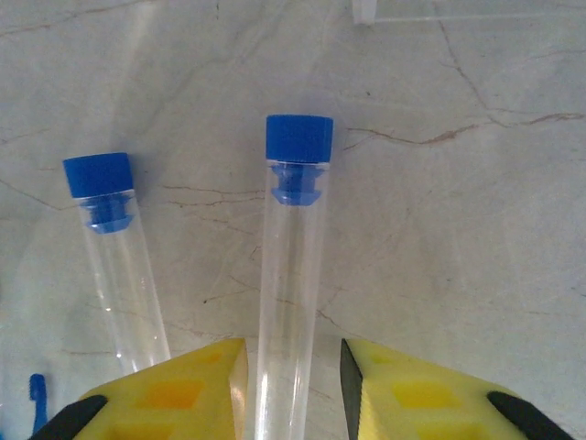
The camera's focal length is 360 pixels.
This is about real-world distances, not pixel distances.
Between the spot at pixel (262, 202) and the spot at pixel (404, 61), the distance is 49 millimeters.
The distance from the spot at pixel (154, 298) to the spot at pixel (59, 251) is 34 millimeters.
In this image, the depth of the spot at pixel (376, 327) is roughly 99 millimeters.
The spot at pixel (220, 137) lies at roughly 95 millimeters from the camera.
